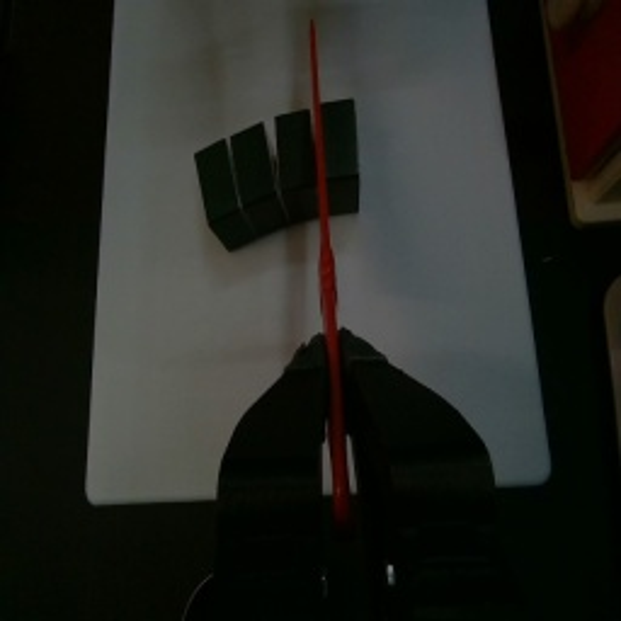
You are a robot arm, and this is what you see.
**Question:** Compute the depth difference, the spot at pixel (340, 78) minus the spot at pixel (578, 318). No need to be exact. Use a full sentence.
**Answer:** Subtracting the depth of the spot at pixel (578, 318) from that of the spot at pixel (340, 78) gives 4 cm.

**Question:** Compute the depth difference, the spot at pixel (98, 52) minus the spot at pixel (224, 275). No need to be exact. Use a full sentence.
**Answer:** Subtracting the depth of the spot at pixel (224, 275) from that of the spot at pixel (98, 52) gives 4 cm.

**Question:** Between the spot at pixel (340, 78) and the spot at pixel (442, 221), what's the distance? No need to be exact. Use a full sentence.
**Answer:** Measured in 3D, the distance from the spot at pixel (340, 78) to the spot at pixel (442, 221) is 10 cm.

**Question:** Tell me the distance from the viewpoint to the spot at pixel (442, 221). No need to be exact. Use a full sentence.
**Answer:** The distance from the camera to the spot at pixel (442, 221) is 23 cm.

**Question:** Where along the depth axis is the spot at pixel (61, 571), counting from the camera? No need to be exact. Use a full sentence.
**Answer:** By my estimate, the spot at pixel (61, 571) is 23 cm from the camera.

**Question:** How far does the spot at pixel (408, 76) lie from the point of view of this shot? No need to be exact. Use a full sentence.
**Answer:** The spot at pixel (408, 76) sits 25 cm from the camera.

